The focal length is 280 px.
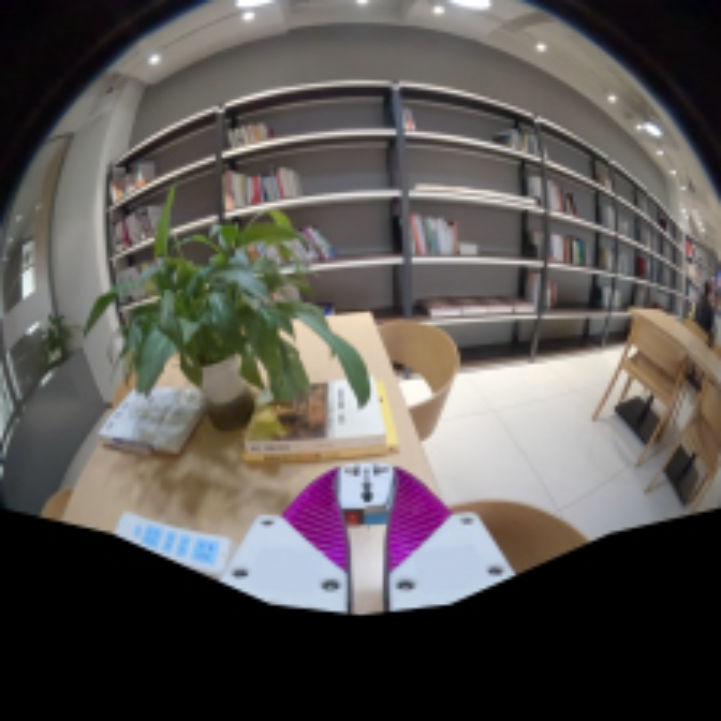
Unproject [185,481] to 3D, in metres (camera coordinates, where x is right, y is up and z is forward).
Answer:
(-0.272, -0.188, 0.340)

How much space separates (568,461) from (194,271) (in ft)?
5.38

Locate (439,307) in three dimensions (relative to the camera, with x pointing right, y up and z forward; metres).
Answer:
(0.527, 0.353, 1.832)

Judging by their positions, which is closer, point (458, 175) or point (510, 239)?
point (458, 175)

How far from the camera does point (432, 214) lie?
173.5 centimetres

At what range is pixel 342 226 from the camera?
1.76 metres

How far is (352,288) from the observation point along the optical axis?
6.459 feet

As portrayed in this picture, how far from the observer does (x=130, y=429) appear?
39.3 centimetres

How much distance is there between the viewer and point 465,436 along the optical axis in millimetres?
1398

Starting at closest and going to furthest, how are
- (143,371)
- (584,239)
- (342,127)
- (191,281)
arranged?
(143,371)
(191,281)
(342,127)
(584,239)

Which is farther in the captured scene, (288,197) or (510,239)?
(510,239)

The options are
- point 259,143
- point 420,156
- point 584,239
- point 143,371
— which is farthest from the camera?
point 584,239

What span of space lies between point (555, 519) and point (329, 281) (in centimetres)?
190.3

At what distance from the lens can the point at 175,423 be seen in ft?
1.38

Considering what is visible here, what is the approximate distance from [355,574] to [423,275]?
1967 millimetres

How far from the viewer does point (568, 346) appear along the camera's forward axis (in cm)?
208.3

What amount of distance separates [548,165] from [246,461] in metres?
2.38

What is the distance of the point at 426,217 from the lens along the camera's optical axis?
5.710ft

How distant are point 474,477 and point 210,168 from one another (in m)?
2.43

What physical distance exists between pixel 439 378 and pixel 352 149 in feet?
5.38

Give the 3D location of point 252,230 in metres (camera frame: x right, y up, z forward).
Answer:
(-0.145, 0.173, 0.328)

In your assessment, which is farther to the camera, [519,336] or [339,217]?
[519,336]

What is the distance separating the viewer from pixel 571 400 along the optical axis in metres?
1.50
